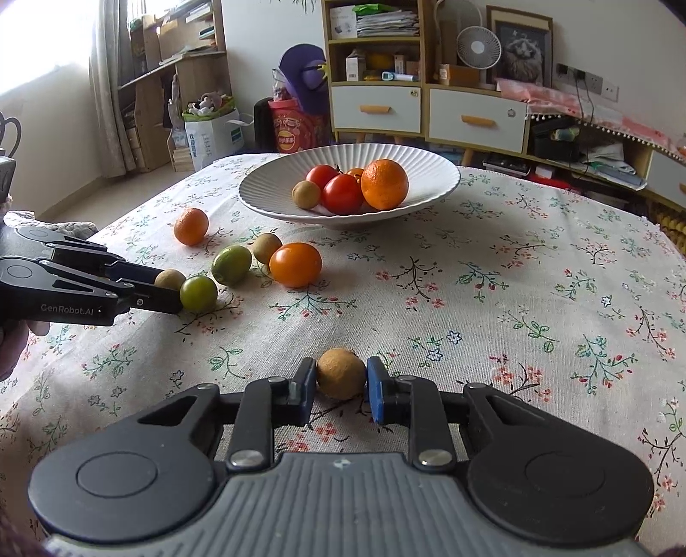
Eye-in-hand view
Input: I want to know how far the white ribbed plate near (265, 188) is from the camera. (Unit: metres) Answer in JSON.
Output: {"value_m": 0.297}
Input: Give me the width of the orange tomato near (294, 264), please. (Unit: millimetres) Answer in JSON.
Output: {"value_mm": 36}
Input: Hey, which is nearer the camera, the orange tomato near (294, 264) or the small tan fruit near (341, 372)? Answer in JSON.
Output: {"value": "small tan fruit"}
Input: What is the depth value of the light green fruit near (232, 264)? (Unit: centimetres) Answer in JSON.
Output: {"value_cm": 22.2}
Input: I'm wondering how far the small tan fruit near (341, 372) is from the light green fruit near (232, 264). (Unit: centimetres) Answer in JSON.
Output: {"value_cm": 13.0}
